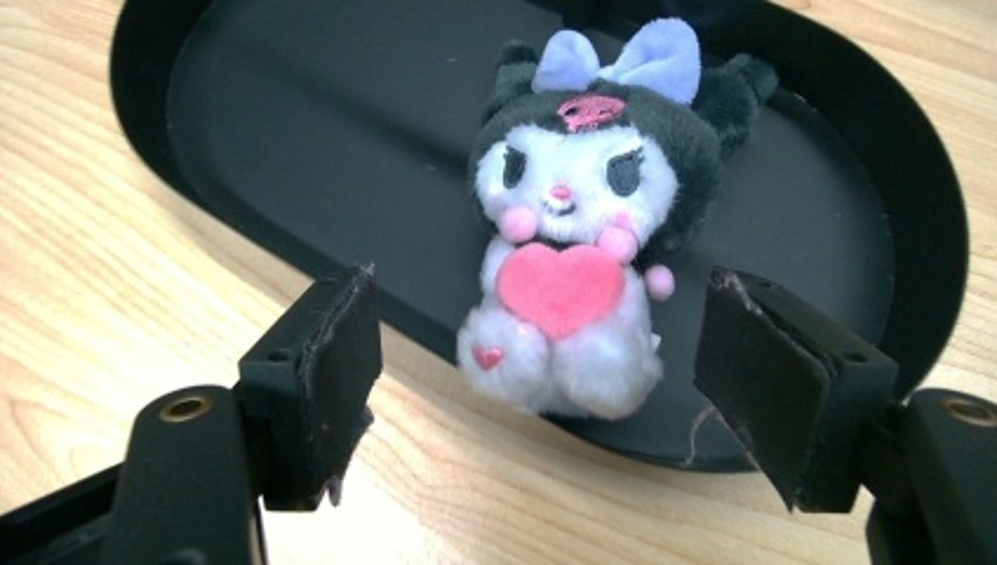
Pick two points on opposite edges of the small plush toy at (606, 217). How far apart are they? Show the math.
True size ≈ 6.5 cm
Edges: (472, 164), (679, 246)
Apparent size = √((679 − 472)² + (246 − 164)²) = 223 px
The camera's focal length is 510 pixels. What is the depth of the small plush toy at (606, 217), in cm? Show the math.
Distance = focal length × true size ÷ apparent size = 510 × 6.5 ÷ 223 = 14.9 cm
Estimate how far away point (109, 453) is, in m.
0.17
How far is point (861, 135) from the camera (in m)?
0.18
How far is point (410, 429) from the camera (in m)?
0.17
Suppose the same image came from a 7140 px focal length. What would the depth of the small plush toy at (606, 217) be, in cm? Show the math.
Distance = focal length × true size ÷ apparent size = 7140 × 6.5 ÷ 223 = 208.1 cm
